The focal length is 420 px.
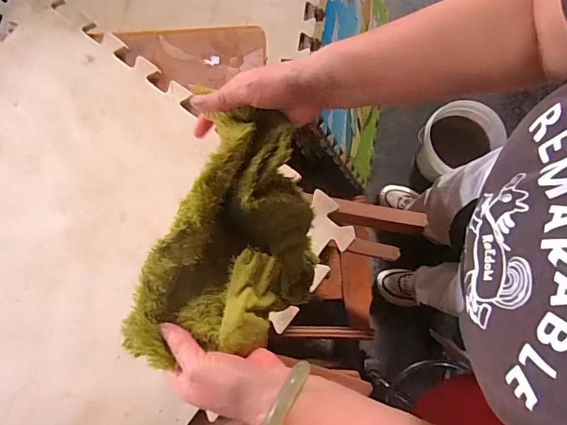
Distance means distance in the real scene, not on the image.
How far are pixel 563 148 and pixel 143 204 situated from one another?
0.477 metres

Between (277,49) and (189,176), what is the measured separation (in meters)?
0.313

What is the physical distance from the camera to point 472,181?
27.46 inches

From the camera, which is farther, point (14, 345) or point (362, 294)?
point (362, 294)

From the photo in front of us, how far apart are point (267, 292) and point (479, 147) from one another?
902 millimetres

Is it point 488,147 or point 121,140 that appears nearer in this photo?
point 121,140

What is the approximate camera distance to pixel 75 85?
1.952 feet

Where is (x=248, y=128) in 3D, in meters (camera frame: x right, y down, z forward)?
(-0.032, -0.078, 0.390)

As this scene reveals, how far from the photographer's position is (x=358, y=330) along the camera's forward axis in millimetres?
1205

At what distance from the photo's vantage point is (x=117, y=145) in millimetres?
582

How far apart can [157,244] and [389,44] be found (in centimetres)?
26.7

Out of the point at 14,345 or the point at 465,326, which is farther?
the point at 14,345

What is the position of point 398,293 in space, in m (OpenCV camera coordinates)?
(0.338, 0.236, 1.222)

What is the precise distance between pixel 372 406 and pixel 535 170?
0.216 metres

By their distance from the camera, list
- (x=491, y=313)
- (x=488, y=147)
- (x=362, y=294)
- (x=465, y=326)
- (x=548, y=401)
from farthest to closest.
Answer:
1. (x=362, y=294)
2. (x=488, y=147)
3. (x=465, y=326)
4. (x=491, y=313)
5. (x=548, y=401)

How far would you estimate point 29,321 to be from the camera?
0.548 metres

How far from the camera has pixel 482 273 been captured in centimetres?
29.7

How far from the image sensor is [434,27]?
1.132 feet

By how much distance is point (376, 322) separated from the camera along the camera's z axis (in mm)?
1222

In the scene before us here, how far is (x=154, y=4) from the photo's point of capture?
76.4cm

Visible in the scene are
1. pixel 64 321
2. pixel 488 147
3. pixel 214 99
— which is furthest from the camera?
pixel 488 147

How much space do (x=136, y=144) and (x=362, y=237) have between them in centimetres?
71.4

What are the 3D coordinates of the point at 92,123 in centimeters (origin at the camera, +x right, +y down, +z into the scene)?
(-26.1, -12.2, 58.7)
